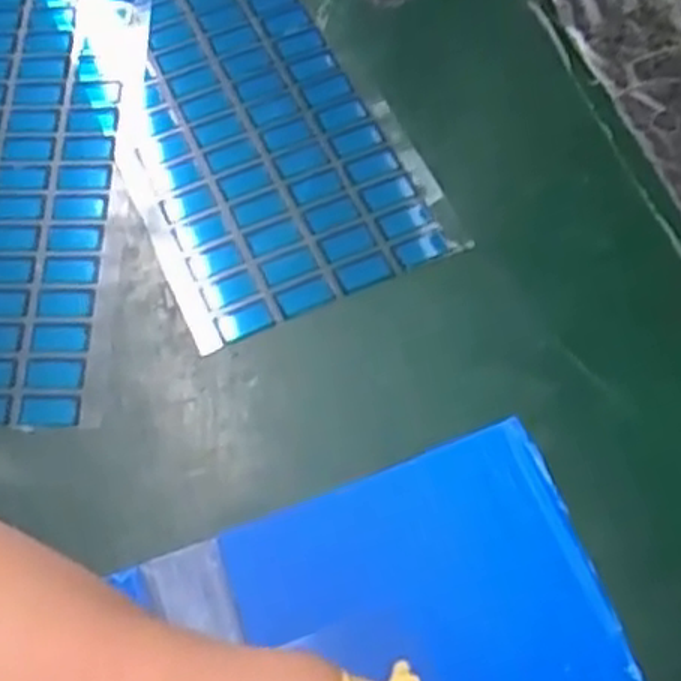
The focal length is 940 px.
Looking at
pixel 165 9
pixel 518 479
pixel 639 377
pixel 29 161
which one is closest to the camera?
pixel 518 479

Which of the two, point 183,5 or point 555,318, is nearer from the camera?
point 555,318

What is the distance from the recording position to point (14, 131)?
0.255 meters

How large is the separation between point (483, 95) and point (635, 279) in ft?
0.220

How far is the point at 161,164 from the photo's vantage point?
24.8cm

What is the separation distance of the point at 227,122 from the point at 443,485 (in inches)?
4.63

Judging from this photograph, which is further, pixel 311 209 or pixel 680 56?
pixel 680 56

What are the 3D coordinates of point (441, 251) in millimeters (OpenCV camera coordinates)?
(25, -23, 239)

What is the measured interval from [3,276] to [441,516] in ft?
0.404

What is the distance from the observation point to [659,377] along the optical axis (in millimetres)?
226

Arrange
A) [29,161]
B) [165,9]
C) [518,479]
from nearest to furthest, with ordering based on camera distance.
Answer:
[518,479], [29,161], [165,9]

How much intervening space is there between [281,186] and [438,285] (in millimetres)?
50

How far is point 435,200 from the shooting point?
0.813 feet

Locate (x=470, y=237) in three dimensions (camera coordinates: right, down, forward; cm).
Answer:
(3.3, -2.6, 24.0)

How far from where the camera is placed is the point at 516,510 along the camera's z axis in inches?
8.00

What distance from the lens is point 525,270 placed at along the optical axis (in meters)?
0.235

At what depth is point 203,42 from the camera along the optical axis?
0.883 feet

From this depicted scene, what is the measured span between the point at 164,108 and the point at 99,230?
0.042 metres

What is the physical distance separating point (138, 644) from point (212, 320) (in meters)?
0.125

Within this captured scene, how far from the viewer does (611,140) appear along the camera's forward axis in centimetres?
25.5

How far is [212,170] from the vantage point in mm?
249

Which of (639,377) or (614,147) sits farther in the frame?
(614,147)

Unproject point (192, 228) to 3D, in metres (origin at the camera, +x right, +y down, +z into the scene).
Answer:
(-0.038, -0.029, 0.239)
